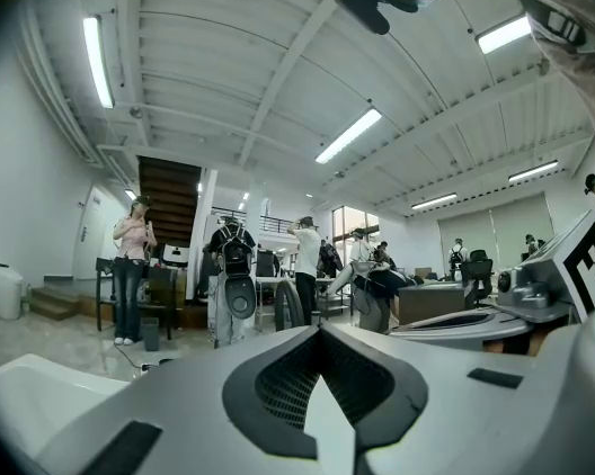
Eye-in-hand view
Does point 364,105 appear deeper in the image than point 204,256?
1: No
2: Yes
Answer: 1: No
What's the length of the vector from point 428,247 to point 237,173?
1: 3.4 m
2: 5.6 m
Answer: 2: 5.6 m
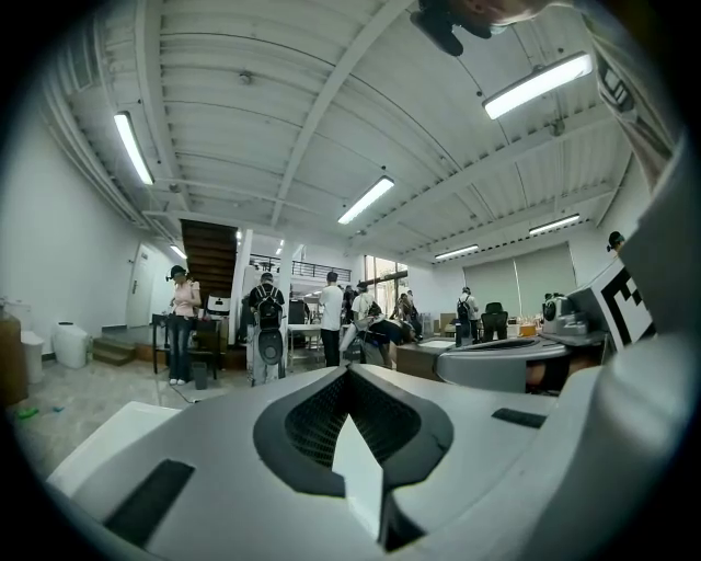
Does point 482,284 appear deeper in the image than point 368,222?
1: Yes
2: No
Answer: 1: Yes
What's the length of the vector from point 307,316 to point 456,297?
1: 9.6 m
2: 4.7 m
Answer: 2: 4.7 m
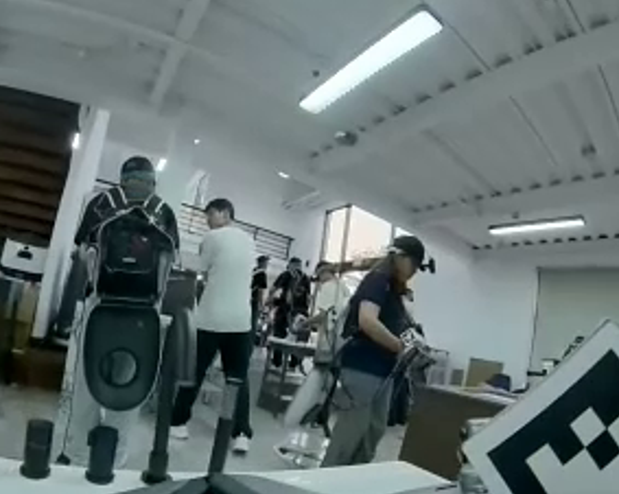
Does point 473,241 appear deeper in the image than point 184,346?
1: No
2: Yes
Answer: 2: Yes
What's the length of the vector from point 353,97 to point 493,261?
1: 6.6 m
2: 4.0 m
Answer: 2: 4.0 m
